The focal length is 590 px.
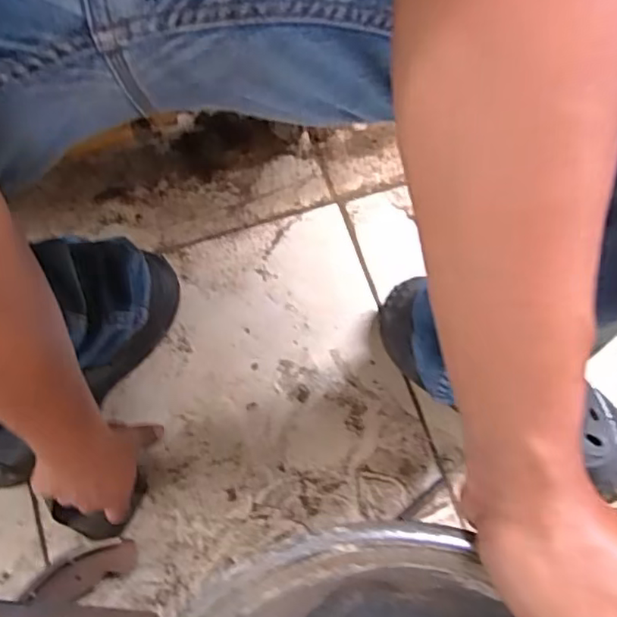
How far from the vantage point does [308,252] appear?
2.211 feet

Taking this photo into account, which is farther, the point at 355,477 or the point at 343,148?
the point at 343,148

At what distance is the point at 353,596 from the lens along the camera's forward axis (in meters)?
0.278

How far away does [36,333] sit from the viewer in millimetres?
317

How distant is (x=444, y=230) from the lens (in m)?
0.258

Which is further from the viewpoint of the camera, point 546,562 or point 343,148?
point 343,148

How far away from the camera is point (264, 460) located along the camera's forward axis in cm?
58.3

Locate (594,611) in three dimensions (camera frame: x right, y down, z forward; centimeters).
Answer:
(10.8, 11.6, 22.4)

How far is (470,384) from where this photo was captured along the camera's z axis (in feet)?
0.849

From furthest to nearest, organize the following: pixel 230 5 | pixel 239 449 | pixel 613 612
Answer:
pixel 239 449, pixel 230 5, pixel 613 612

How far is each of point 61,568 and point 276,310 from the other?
338 mm

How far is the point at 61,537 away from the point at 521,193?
0.515 meters

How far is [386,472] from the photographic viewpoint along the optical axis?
589mm

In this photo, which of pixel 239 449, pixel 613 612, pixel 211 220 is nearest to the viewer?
pixel 613 612

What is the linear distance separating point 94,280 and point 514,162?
360mm

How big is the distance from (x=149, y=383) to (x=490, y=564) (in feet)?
1.417

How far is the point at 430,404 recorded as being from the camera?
618 mm

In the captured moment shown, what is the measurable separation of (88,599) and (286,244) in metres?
0.423

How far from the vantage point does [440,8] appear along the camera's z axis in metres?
0.237

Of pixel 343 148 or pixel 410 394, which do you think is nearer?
pixel 410 394

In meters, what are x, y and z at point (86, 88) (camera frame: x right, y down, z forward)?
(-0.129, -0.125, 0.344)

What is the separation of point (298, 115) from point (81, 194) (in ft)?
1.257

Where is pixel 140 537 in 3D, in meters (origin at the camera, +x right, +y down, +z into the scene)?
(-0.165, 0.226, 0.545)
